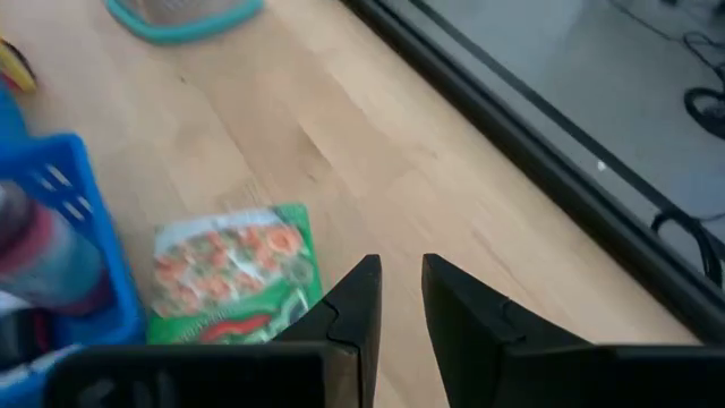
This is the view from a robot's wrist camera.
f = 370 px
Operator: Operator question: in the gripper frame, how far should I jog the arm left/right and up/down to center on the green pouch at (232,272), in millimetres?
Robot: Left by 69 millimetres, down by 28 millimetres
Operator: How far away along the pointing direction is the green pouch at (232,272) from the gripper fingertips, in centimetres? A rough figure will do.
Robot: About 4 centimetres
